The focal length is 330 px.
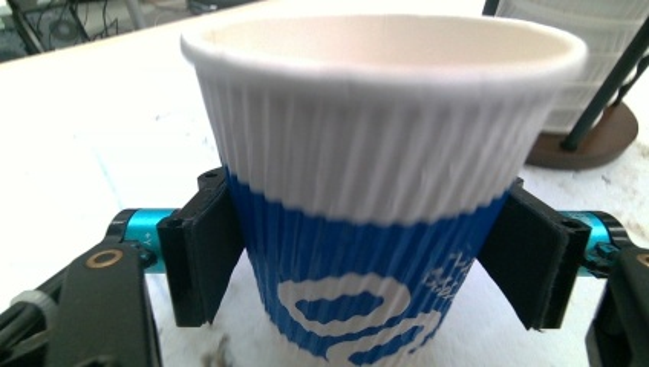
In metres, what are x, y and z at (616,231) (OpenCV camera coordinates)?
(0.065, 0.011, 0.073)

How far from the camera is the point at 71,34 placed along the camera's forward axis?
1244 millimetres

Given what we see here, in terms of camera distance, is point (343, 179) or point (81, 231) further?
point (81, 231)

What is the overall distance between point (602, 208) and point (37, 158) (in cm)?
29.7

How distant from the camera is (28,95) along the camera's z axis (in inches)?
8.86

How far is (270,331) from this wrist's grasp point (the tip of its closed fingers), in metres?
0.055

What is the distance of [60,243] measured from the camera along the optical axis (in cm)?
14.6

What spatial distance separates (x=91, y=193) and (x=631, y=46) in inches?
9.95

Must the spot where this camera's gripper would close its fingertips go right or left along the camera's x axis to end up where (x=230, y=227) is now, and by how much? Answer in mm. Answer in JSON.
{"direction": "left", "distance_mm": 33}

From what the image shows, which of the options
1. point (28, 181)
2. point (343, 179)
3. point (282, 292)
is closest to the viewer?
point (343, 179)

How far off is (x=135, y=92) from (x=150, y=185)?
9.7 centimetres

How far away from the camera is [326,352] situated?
8.2cm

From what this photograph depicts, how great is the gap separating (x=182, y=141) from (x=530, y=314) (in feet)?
0.608

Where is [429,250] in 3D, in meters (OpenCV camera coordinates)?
(0.020, 0.013, 0.065)

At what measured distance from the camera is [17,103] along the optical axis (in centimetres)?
21.9

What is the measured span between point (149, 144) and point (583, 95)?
0.233 metres

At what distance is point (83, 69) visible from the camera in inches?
9.85

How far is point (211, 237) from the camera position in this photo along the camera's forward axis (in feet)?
0.249

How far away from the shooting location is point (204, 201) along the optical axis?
77 millimetres

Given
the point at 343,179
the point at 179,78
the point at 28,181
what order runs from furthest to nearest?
the point at 179,78 > the point at 28,181 > the point at 343,179

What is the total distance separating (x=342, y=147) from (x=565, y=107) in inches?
6.70

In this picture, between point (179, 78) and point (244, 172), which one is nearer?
point (244, 172)

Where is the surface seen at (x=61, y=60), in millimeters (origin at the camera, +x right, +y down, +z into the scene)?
(-207, -97, 260)

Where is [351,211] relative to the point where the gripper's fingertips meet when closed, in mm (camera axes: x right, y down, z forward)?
(-5, -2, -54)

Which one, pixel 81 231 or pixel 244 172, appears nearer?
pixel 244 172

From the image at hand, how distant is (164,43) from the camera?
11.06 inches

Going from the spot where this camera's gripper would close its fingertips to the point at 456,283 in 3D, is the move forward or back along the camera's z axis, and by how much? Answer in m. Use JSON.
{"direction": "back", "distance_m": 0.037}
